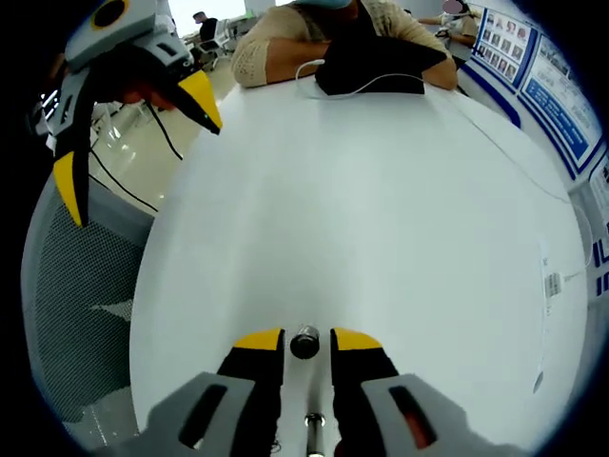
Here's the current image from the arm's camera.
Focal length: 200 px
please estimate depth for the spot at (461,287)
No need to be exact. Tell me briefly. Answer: The distance from the camera to the spot at (461,287) is 15 cm.
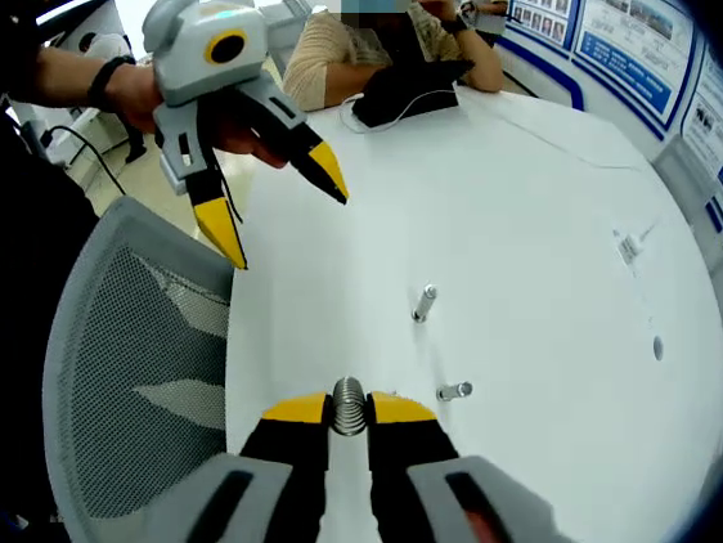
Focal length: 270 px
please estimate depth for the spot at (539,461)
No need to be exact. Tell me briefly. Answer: The distance from the camera to the spot at (539,461) is 18 cm.
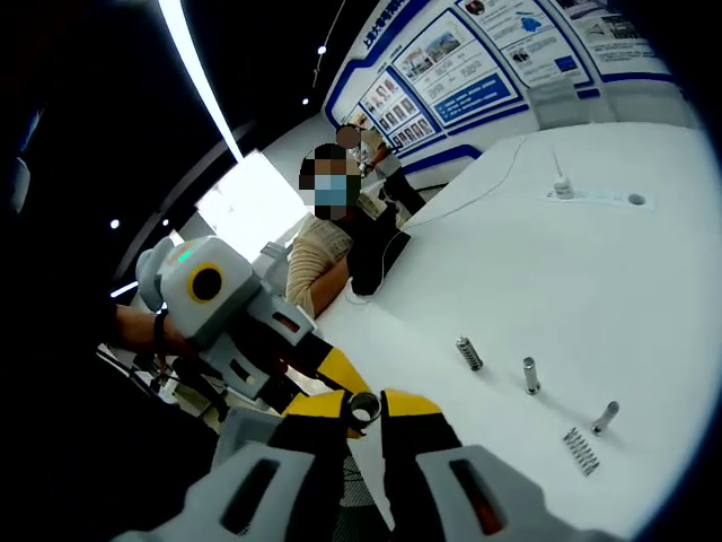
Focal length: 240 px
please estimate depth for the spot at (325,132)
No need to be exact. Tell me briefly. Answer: The distance from the camera to the spot at (325,132) is 426 cm.
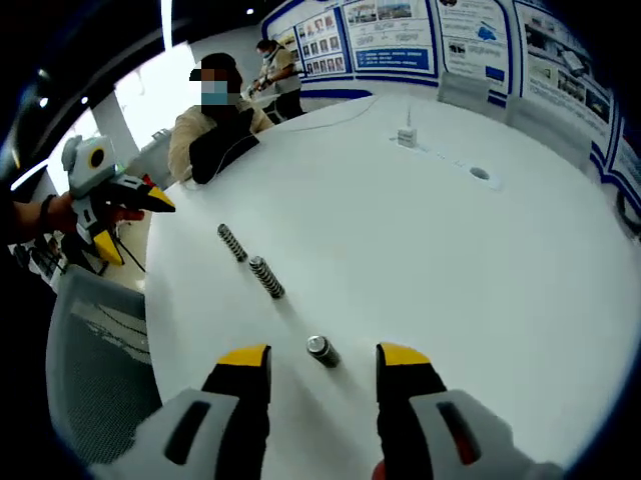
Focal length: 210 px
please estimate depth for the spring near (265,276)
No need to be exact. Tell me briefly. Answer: The distance from the camera to the spring near (265,276) is 19 cm.
